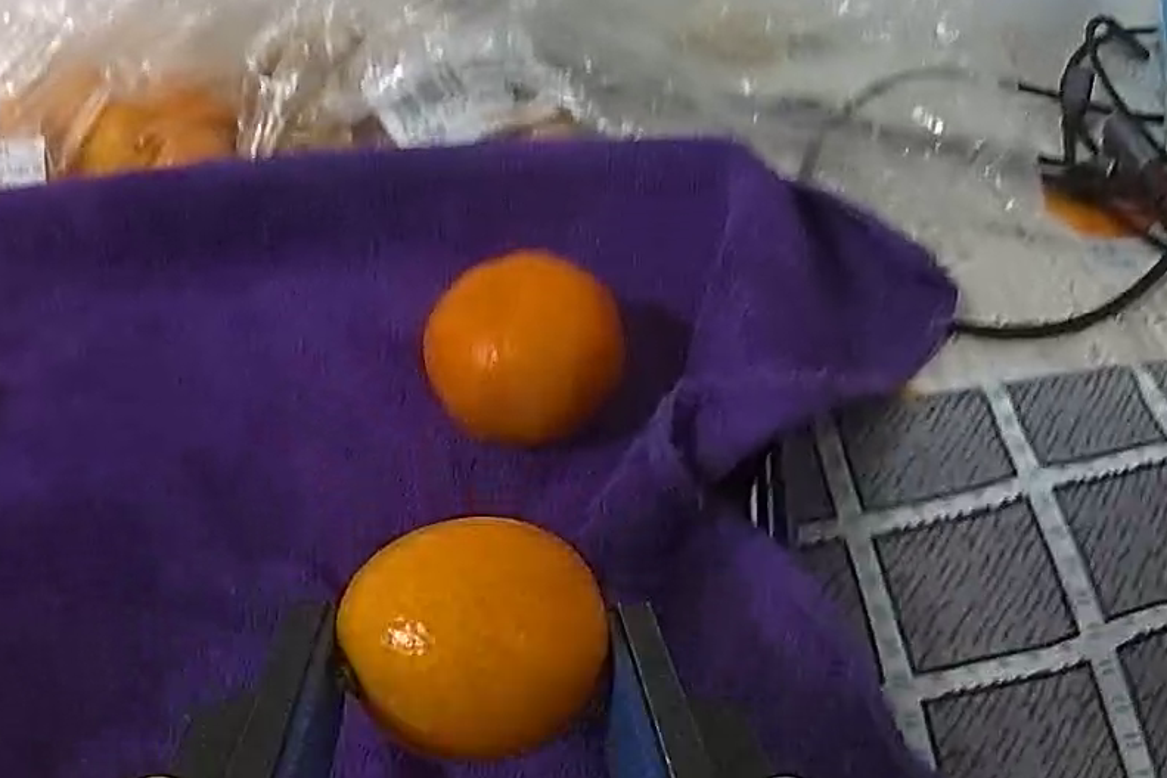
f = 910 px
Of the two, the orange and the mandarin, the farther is the mandarin.
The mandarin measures 4.2cm across.
